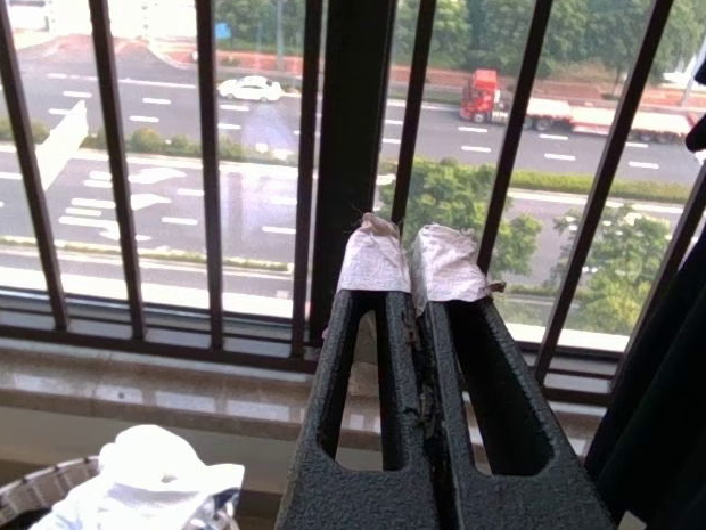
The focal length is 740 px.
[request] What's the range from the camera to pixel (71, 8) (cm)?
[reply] Around 90.5 cm
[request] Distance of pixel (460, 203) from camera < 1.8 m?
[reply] Yep
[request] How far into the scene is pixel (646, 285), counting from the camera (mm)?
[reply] Around 1076 mm
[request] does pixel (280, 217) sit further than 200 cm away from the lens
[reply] Nope
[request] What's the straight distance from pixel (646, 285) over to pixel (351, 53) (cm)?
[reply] Around 53.9 cm
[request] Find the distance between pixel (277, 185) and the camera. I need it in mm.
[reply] Around 1049 mm
